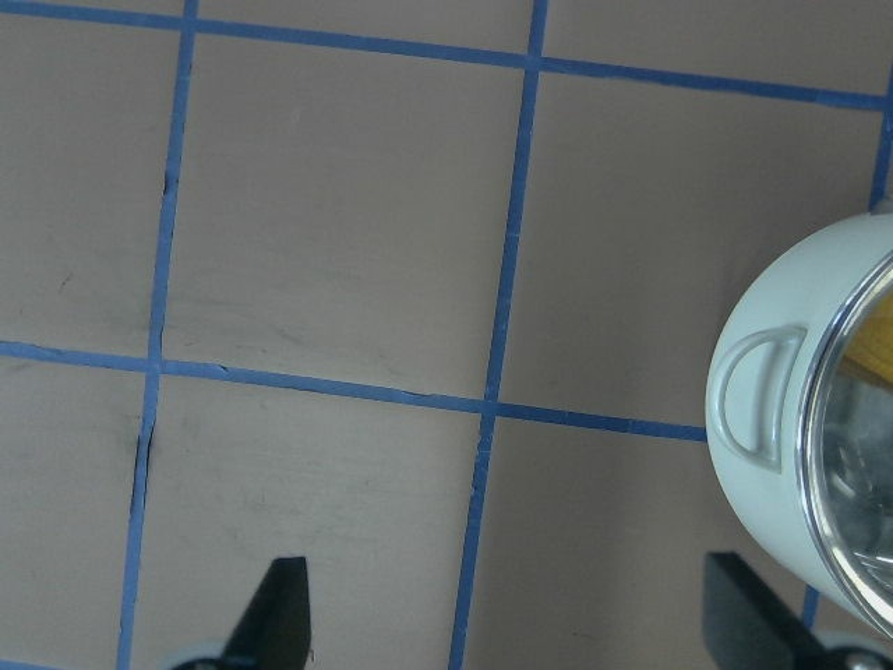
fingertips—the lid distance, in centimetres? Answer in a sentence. Measured from the fingertips, the lid is 34.3 cm away.
